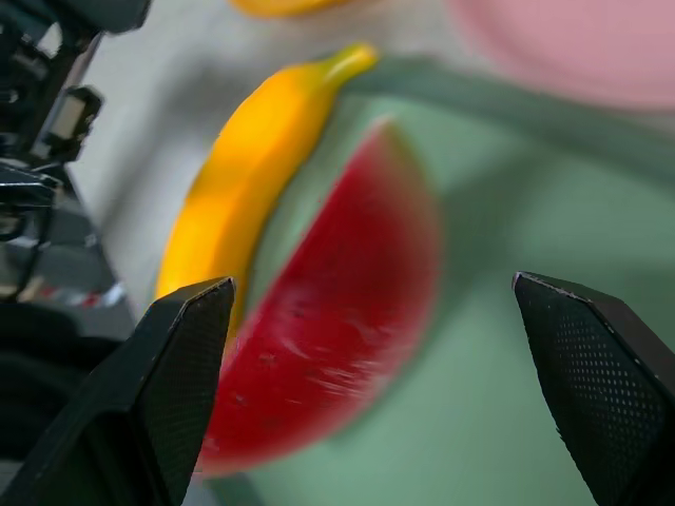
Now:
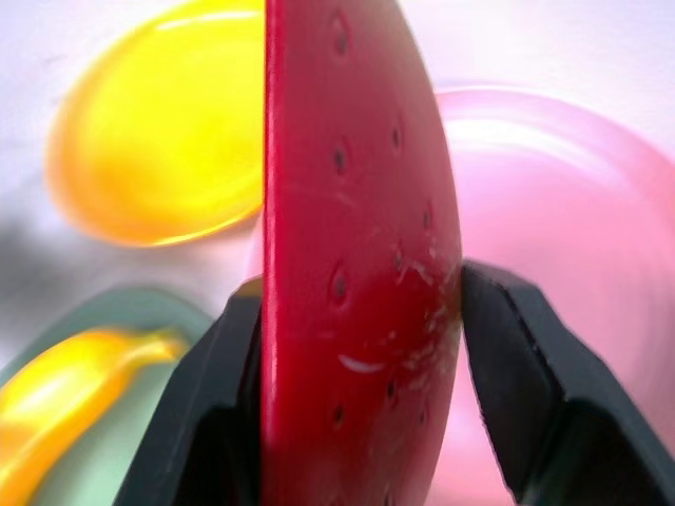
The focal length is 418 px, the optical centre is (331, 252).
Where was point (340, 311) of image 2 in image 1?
moved
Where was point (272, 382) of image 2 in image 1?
moved
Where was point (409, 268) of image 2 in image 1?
moved
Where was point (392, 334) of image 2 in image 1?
on the gripper
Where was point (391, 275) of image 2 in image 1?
moved
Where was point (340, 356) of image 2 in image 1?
moved
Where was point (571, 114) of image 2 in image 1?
out of view
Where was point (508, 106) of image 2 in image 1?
out of view
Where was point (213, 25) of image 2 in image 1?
out of view
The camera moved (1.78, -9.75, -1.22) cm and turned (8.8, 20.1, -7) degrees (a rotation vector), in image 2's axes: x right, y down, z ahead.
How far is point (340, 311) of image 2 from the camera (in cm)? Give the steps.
Same point in image 1: it moved, so can't triangulate
Estimated depth: about 6.5 cm
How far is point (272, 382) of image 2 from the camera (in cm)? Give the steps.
Same point in image 1: it moved, so can't triangulate
Estimated depth: about 5.7 cm
